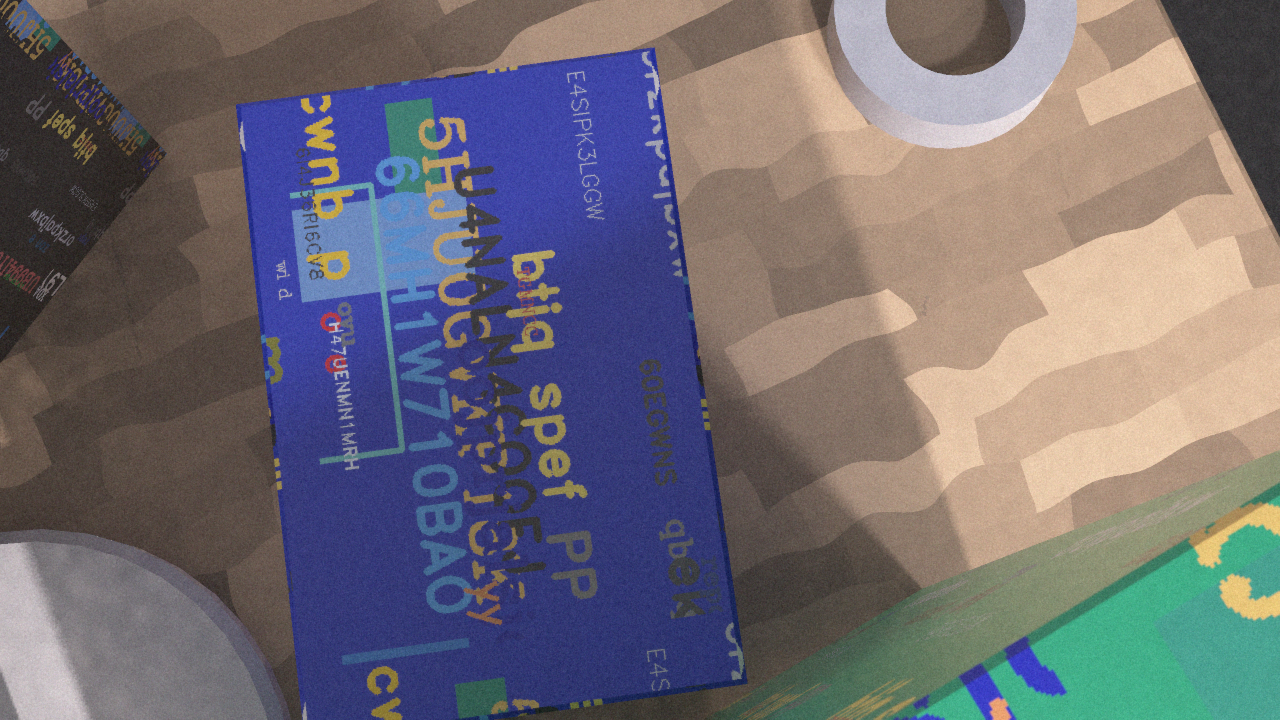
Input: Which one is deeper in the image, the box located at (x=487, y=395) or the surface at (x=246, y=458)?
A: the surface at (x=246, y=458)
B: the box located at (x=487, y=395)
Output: A
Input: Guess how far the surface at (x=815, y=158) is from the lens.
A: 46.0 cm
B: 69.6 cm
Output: A
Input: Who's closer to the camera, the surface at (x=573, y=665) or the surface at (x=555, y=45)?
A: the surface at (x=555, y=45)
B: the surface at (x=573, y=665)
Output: B
